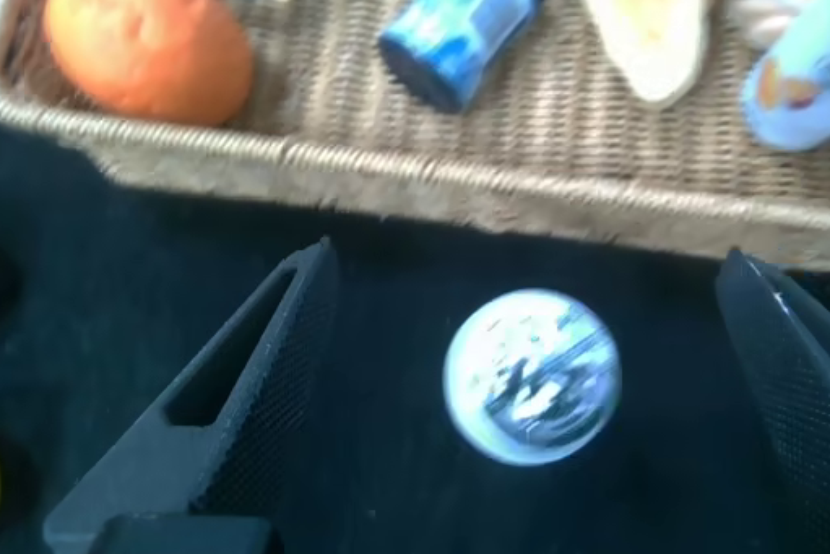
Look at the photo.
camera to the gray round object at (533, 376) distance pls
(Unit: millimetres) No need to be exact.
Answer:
Around 108 mm
